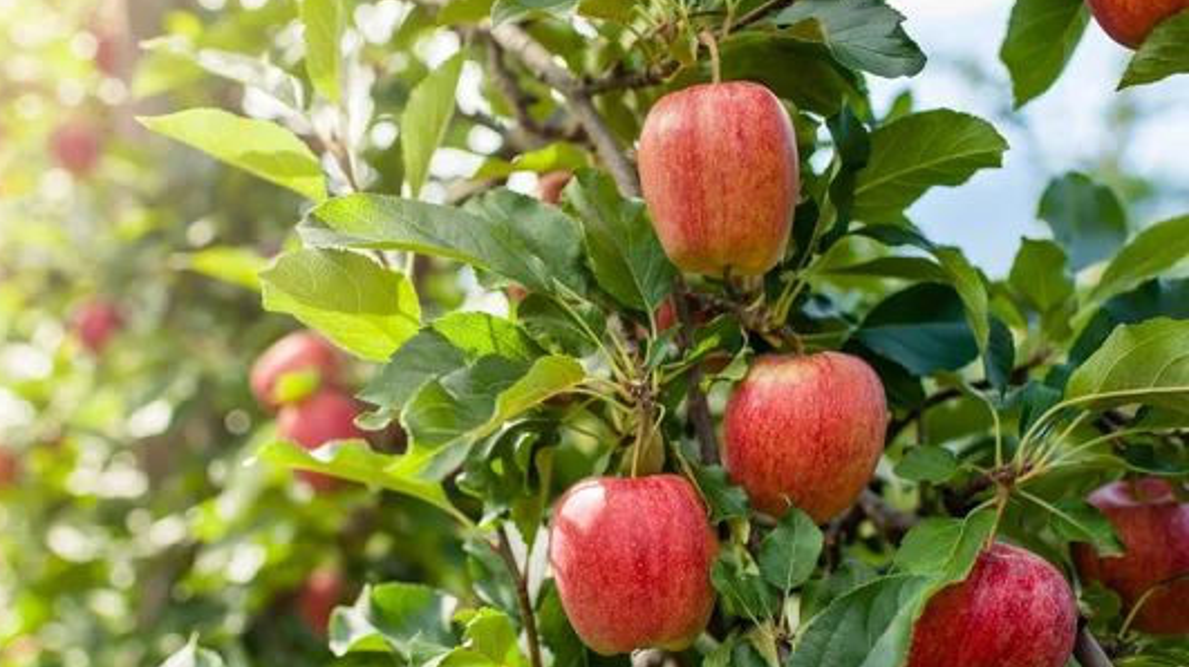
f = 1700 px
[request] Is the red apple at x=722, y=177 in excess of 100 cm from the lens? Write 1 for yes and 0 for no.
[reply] 0
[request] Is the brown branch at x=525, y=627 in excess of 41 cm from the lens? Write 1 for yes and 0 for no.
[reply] 1
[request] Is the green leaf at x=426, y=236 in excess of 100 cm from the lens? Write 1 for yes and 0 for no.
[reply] 0
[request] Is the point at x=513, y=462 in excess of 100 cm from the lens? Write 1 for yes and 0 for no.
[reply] 0
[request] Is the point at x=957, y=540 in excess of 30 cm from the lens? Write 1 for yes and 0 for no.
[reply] 1
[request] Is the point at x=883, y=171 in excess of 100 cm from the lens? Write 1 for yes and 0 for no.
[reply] 0
